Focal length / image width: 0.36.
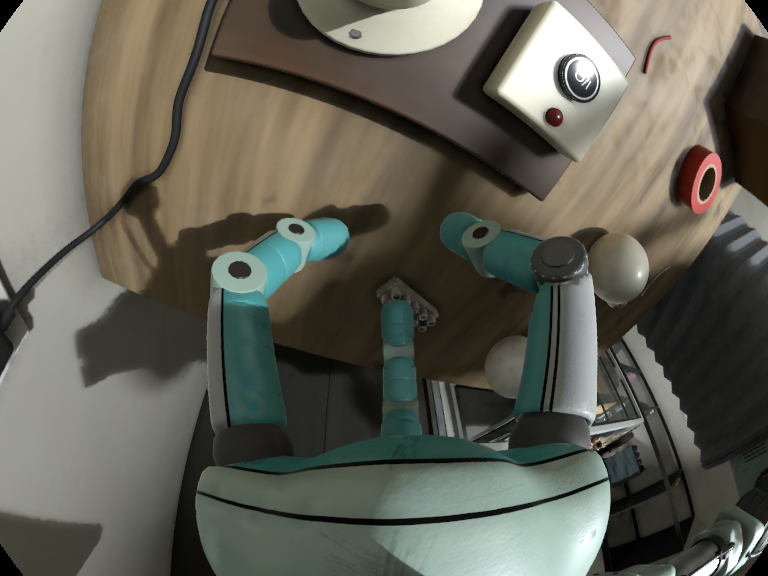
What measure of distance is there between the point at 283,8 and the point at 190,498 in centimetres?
102.7

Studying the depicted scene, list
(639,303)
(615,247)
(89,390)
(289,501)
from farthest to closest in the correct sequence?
(639,303) > (89,390) > (615,247) > (289,501)

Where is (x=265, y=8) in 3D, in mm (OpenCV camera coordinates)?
(-52, -122, 69)

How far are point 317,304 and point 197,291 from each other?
0.346 feet

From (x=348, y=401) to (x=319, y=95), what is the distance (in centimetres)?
109.0

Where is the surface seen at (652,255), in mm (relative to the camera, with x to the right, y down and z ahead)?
(271, -33, 186)

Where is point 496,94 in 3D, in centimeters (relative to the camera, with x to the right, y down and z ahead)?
(4.7, -8.0, 8.9)

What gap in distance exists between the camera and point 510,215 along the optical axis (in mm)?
164

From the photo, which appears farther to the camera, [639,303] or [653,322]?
[653,322]

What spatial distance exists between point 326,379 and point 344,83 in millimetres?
1102

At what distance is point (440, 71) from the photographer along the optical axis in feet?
0.313

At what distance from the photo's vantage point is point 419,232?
171mm

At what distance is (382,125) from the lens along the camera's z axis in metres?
0.127

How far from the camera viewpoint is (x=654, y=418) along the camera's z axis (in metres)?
1.235

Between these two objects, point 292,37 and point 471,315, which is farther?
point 471,315

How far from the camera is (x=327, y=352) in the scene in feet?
0.829

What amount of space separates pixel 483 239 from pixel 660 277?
0.999 ft

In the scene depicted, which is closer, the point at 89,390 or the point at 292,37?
the point at 292,37

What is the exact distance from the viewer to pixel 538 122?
9.4 cm

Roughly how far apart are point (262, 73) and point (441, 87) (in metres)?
0.089

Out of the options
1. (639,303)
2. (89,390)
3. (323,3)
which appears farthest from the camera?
(639,303)

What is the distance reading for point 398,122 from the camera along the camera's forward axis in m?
0.126

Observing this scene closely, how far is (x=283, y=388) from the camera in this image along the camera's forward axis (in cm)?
95.9
